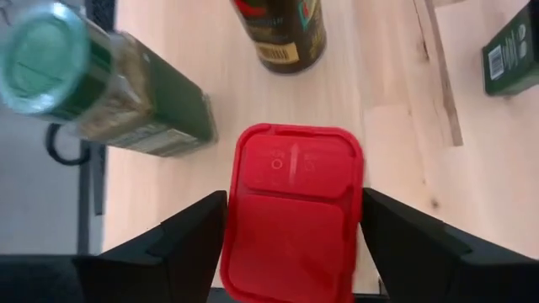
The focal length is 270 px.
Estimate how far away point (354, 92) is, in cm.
17.8
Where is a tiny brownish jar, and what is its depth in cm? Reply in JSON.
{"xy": [283, 22], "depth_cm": 13.5}
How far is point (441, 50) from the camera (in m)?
0.309
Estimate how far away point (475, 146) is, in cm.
28.6
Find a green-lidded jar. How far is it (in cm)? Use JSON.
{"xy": [85, 79], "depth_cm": 9.9}
